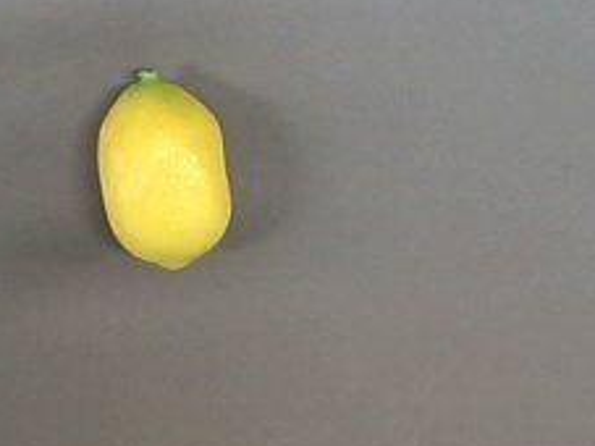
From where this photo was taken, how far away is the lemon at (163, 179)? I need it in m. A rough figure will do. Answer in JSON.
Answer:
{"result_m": 0.46}
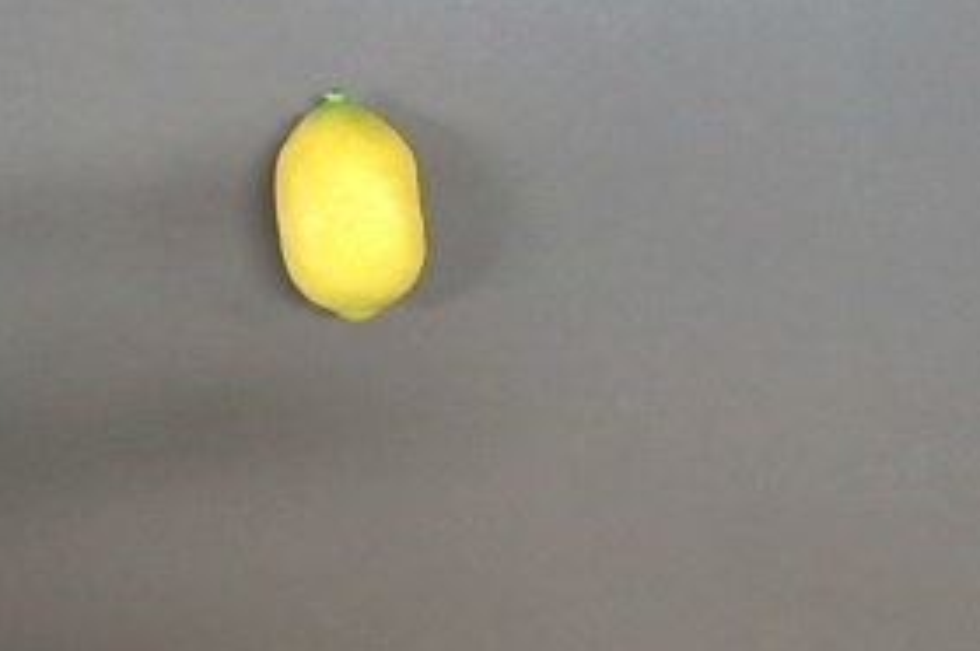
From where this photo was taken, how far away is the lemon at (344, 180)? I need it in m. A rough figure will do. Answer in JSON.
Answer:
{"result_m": 0.54}
